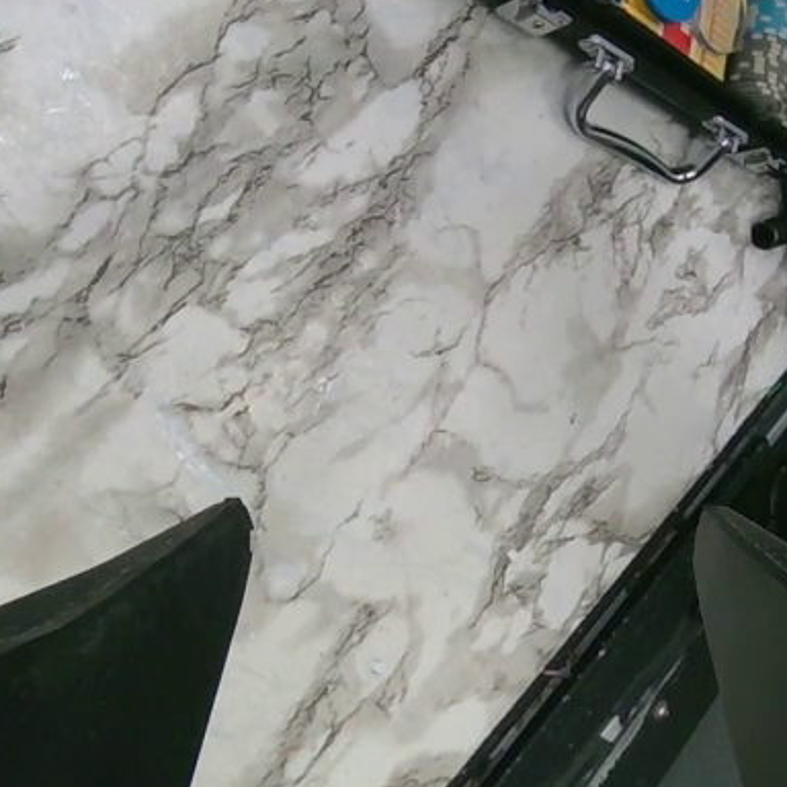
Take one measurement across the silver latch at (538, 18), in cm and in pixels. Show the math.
Physical size ~ 2.6 cm
Edges: (510, 0), (554, 29)
Size in the image = sqrt((554 - 510)**2 + (29 - 0)**2) = 53 px
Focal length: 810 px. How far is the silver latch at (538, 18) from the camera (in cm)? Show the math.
Distance from the camera = focal length * physical size / size in the image = 810 * 2.6 / 53 = 39.7 cm
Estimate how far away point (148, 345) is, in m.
0.301
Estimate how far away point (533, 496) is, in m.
0.439
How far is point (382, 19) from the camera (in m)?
0.349
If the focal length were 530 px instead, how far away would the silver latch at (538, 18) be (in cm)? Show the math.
Distance from the camera = focal length * physical size / size in the image = 530 * 2.6 / 53 = 26.0 cm
